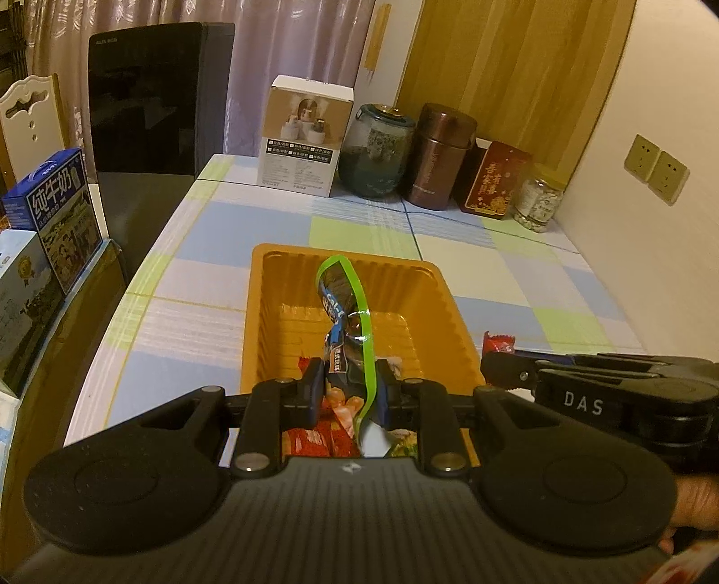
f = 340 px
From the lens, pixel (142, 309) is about 31.8 centimeters away.
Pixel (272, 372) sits 28.7 centimeters from the camera.
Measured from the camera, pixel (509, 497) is 4.6 centimeters away.
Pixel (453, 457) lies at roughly 6.1 centimeters from the camera.
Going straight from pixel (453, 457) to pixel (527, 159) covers 67.8 centimeters.
